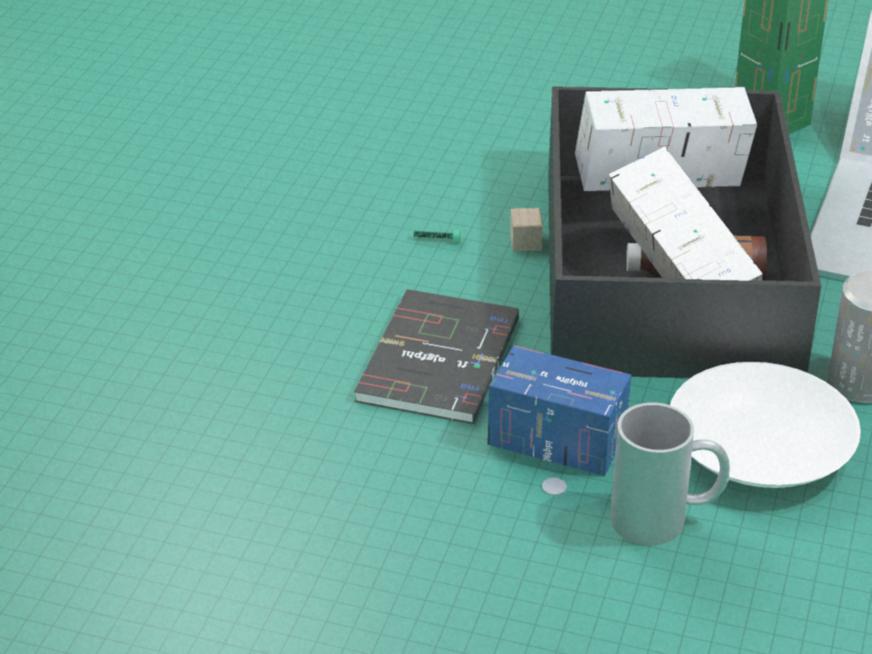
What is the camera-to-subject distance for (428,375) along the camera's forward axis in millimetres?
1863

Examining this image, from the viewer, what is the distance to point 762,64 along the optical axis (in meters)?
2.205

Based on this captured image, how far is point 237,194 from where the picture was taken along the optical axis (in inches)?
84.78

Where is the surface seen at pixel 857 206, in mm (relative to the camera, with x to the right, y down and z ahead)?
(483, -138, 2113)

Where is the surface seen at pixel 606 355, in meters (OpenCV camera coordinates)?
(0.173, 0.029, 1.868)

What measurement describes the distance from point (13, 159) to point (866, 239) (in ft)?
3.299

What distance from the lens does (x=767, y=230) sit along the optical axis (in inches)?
82.31

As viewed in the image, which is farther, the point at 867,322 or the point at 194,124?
the point at 194,124

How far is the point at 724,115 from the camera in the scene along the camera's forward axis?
2.007m

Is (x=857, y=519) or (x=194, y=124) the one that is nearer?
(x=857, y=519)

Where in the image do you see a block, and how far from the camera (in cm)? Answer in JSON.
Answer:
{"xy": [526, 229], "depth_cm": 204.3}

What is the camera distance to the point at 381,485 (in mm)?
1752

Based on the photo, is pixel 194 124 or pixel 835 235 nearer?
pixel 835 235

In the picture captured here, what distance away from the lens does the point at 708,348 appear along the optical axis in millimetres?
1857

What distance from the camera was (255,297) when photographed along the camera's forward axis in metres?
1.992

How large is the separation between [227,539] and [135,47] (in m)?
0.955

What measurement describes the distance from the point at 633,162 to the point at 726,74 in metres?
0.416

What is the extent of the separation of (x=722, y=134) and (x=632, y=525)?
52.7 centimetres
